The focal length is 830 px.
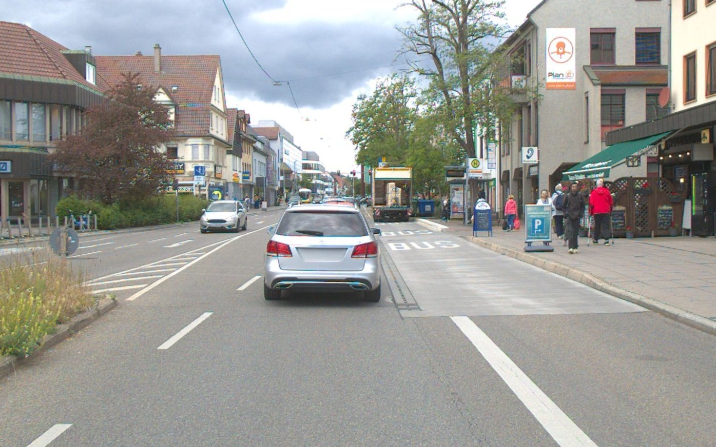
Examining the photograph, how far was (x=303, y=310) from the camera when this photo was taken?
11.7m

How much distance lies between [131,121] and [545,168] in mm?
22900

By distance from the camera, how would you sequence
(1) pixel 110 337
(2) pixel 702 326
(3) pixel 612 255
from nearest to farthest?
(1) pixel 110 337 < (2) pixel 702 326 < (3) pixel 612 255

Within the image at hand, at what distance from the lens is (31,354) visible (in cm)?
765

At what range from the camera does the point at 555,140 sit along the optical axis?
42.8m

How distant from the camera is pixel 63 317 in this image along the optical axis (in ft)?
31.5

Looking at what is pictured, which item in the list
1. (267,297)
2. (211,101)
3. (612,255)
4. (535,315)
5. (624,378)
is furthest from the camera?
(211,101)

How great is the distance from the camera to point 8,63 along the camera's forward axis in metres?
48.0

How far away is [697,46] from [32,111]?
36.4 metres

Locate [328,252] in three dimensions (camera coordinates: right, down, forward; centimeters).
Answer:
(-42, 40, 1193)

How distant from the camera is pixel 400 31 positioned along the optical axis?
41.4 meters

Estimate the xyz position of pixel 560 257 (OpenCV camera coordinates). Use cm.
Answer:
(464, 73, 1902)

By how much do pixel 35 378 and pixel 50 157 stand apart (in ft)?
132

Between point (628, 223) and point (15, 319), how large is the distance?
22266 mm

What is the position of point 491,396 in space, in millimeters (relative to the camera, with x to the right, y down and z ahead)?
(1070, 1322, 6689)

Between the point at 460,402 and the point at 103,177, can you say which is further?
the point at 103,177

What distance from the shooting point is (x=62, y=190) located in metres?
50.7

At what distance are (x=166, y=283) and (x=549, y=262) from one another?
26.6 feet

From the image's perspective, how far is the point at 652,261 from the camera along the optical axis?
17.3 m

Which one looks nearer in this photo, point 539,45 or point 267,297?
point 267,297

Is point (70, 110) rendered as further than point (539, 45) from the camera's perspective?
Yes

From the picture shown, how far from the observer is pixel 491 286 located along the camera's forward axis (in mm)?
15063

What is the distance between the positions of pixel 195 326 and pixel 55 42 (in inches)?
2025
